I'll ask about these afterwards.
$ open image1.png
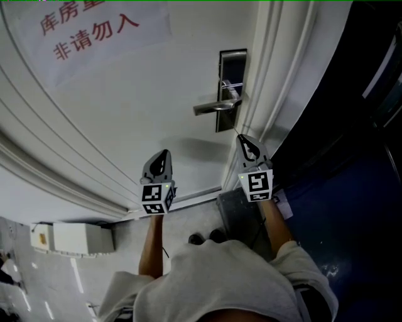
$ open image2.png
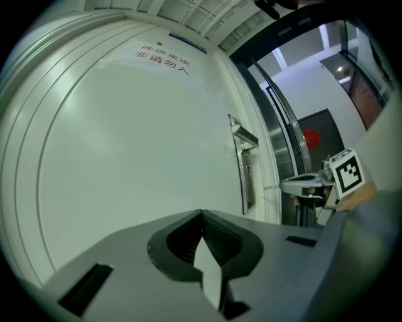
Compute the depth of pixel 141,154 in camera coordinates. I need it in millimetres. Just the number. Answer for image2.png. 133
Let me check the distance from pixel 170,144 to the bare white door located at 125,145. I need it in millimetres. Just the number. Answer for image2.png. 76
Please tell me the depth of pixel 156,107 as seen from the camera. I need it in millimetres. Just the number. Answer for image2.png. 166
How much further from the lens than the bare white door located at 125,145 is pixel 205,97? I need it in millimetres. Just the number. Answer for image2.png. 149
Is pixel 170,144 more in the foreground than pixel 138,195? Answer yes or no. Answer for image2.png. no
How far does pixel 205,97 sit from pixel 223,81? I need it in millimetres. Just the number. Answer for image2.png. 277
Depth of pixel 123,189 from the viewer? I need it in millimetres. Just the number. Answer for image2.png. 108
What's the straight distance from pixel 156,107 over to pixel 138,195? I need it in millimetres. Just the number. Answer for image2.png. 166
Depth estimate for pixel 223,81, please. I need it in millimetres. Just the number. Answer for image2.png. 409
